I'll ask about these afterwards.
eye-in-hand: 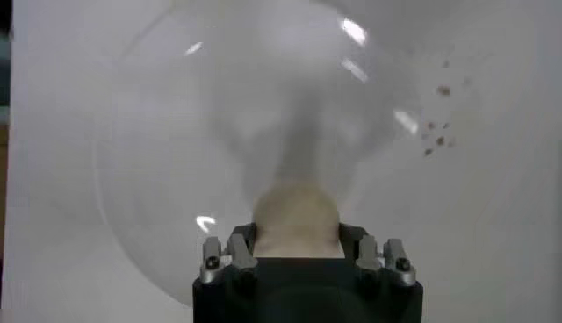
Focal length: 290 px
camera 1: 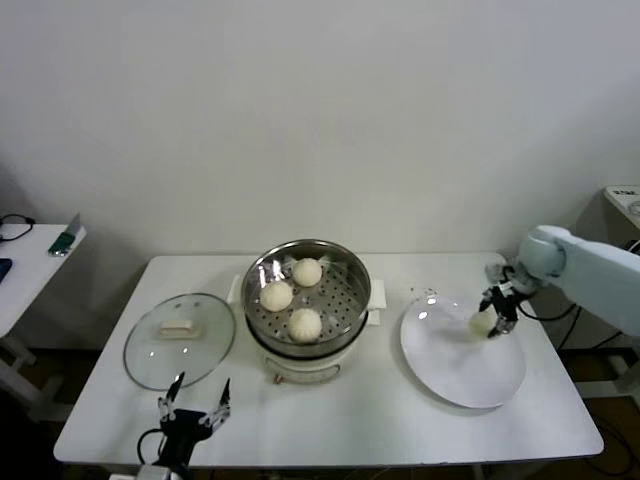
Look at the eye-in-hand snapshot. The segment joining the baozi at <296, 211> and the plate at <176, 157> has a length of 13.4 centimeters.
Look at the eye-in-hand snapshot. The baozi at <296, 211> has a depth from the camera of 23.5 centimeters.
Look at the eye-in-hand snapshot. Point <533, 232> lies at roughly 33.5 centimeters from the camera.
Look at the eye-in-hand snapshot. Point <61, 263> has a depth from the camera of 28.1 centimeters.
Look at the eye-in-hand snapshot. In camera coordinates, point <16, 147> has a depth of 27.6 centimeters.
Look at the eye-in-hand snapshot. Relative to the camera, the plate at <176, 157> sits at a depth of 28.6 centimeters.
